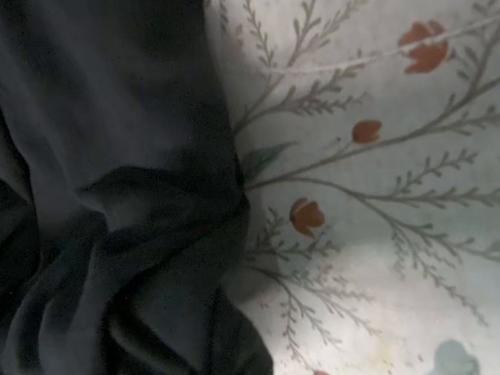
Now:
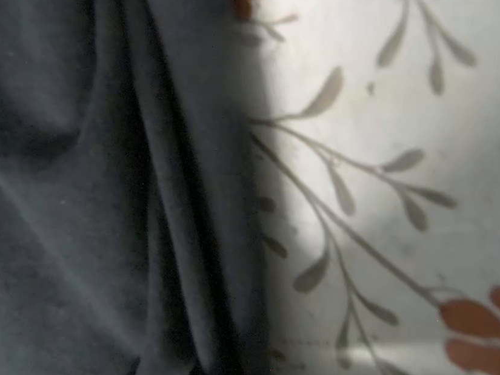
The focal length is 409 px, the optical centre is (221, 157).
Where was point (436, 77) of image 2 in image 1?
out of view
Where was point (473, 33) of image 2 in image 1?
out of view
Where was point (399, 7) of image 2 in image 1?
out of view
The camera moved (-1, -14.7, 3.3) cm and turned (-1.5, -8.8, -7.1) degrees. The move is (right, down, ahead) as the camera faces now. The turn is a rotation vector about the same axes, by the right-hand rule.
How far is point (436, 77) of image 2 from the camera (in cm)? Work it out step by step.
Match in image 1: out of view, so can't triangulate
Depth by eye ≈ 6.2 cm
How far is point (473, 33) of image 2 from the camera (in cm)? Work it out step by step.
Match in image 1: out of view, so can't triangulate
Depth by eye ≈ 5.8 cm
